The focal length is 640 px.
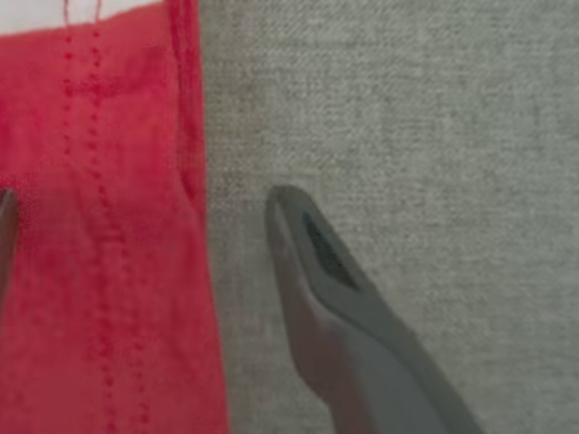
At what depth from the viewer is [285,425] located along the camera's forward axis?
0.349 feet

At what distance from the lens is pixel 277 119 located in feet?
0.34

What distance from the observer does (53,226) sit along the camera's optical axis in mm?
92

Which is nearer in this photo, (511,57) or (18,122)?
(18,122)

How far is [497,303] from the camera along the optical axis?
0.366 feet

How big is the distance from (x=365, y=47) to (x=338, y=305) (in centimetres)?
4.6

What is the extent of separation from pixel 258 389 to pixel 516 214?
0.165ft

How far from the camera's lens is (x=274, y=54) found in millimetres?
104

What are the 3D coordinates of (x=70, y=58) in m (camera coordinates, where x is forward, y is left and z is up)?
(0.089, 0.032, 0.023)

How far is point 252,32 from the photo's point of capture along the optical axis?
0.10 meters

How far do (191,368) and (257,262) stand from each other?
19 millimetres

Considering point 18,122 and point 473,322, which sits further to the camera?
point 473,322

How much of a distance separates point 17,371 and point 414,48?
8.1cm

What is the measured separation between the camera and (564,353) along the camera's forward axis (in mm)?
114

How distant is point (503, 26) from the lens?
0.364 feet

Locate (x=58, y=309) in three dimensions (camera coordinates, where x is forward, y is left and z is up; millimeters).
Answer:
(93, 35, -14)

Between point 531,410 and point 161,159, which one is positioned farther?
point 531,410

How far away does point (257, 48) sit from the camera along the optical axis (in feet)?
0.34

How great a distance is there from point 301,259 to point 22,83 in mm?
49

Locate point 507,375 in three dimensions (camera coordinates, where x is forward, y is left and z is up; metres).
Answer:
(0.113, -0.034, -0.025)

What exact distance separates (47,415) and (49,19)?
0.195ft
